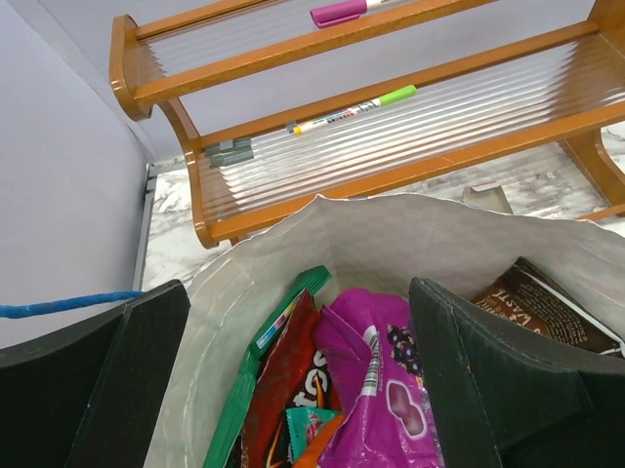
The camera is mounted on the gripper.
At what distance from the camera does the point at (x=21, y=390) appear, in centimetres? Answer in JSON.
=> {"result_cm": 6.5}
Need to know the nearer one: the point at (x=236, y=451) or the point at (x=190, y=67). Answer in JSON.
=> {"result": "point at (x=236, y=451)"}
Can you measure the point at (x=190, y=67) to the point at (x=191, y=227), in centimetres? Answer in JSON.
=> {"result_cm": 31.1}
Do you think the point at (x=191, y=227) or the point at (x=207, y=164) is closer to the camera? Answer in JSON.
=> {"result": "point at (x=207, y=164)"}
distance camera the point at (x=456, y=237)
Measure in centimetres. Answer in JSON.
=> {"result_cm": 26.7}
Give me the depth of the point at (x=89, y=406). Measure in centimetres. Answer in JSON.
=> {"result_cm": 8.3}
